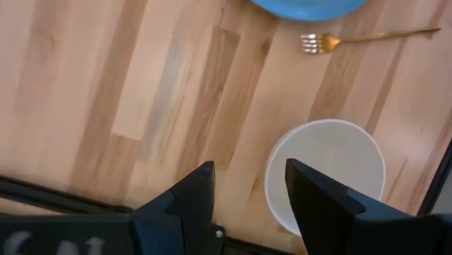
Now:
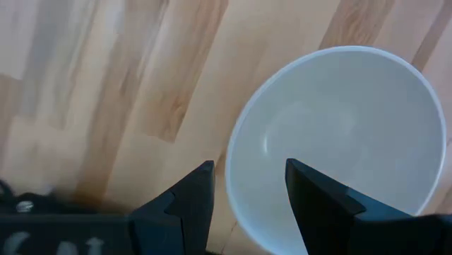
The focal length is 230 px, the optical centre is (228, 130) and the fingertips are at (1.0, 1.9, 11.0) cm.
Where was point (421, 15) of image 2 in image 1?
[370, 89]
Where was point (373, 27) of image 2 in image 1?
[344, 94]
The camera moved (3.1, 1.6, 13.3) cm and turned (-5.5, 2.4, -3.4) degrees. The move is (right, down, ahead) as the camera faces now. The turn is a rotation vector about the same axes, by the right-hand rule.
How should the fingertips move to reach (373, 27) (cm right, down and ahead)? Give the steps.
Match in image 1: (344, 94)
Lens distortion: small
Corrected for the turn = (344, 94) rotated by (5.5, -2.4, 3.4) degrees = (337, 79)
Disparity in y = 79 - 27 = 52 px
Pixels from centre = 79 - 130 = -51 px
Depth = (focal length × move down - pixels from centre × move ahead) / disparity = (230 × 1.6 - (-51) × 13.3) / 52 = (368 - (-678.3)) / 52 = 1046.3 / 52 = 20.1 cm
Right of the camera ≈ 12.9 cm
Down from the camera ≈ -9.1 cm
From the fingertips = (right, down, depth) - fingertips = (12.9, -9.1, 20.1) - (1.0, 1.9, 11.0) = (11.9, -11.0, 9.1) cm
Would closing now pinch that exact spot? no
